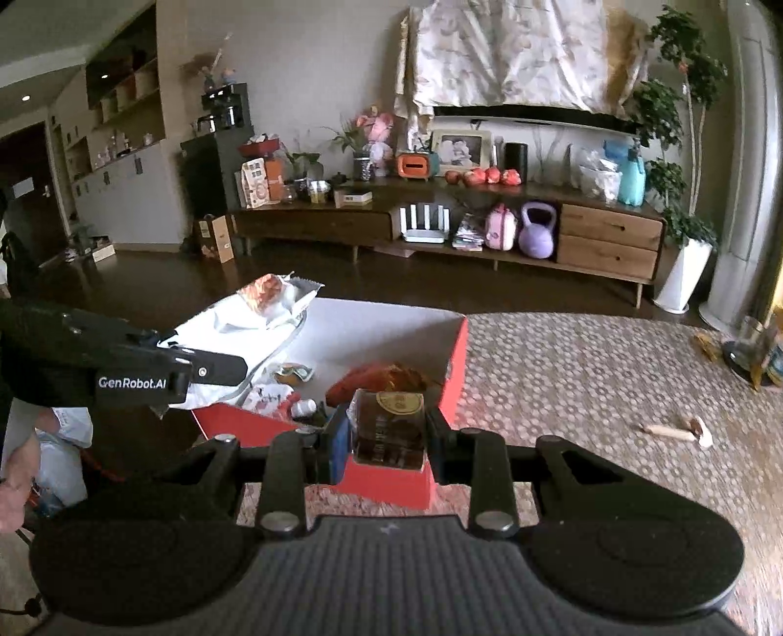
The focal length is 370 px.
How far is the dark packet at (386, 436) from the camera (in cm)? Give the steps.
Actual span ≈ 2.8 cm
Edge pixels: (385, 467), (388, 391)
Span in the image = √((388 − 385)² + (467 − 391)²) = 76 px
Depth = focal length × actual span ÷ span in the image = 370 × 2.8 ÷ 76 = 13.6 cm
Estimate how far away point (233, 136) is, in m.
2.11
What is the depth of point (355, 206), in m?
1.94
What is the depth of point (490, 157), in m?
1.76
